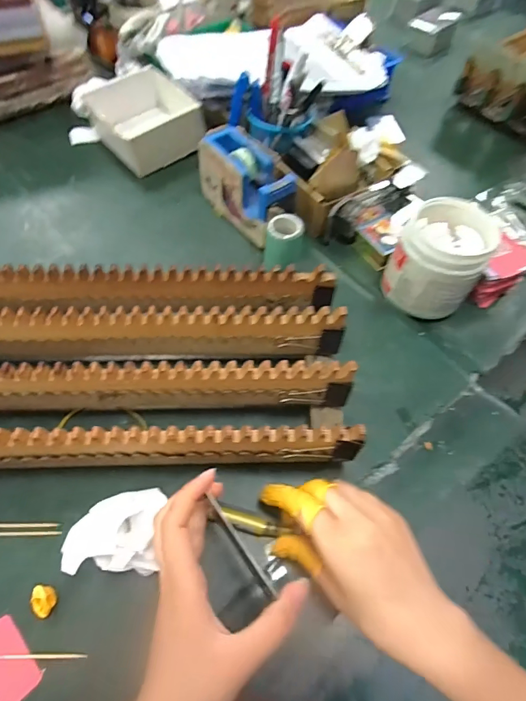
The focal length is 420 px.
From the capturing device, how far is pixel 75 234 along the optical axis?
515 mm

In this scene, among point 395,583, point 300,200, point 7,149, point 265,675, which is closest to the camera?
point 395,583

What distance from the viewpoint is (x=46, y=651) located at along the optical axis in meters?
0.301

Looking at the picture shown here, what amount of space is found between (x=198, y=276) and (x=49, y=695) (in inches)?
13.44

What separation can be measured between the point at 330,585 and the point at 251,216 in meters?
0.388

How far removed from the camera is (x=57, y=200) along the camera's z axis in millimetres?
546

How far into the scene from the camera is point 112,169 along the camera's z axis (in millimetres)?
598

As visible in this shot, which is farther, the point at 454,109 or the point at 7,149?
the point at 454,109

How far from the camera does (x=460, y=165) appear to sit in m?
0.694

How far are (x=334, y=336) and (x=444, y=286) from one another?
0.149 meters

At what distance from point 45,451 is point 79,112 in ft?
1.815

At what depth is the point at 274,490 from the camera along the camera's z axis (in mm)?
328

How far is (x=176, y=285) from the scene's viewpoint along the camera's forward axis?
1.339 feet

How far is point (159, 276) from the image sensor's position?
1.318ft

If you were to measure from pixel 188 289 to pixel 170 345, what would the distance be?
0.058 metres

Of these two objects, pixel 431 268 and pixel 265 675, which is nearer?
pixel 431 268

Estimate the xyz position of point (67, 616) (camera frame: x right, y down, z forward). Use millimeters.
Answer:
(-145, 197, 312)

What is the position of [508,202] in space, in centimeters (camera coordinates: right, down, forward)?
(33.3, -20.1, 56.9)

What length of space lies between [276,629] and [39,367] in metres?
0.256

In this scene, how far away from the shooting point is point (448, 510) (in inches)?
45.23

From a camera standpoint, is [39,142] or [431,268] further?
[39,142]

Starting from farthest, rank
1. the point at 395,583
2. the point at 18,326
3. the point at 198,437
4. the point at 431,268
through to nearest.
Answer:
the point at 431,268 → the point at 18,326 → the point at 198,437 → the point at 395,583

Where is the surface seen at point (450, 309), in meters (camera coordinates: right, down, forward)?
(0.218, -0.048, 0.490)
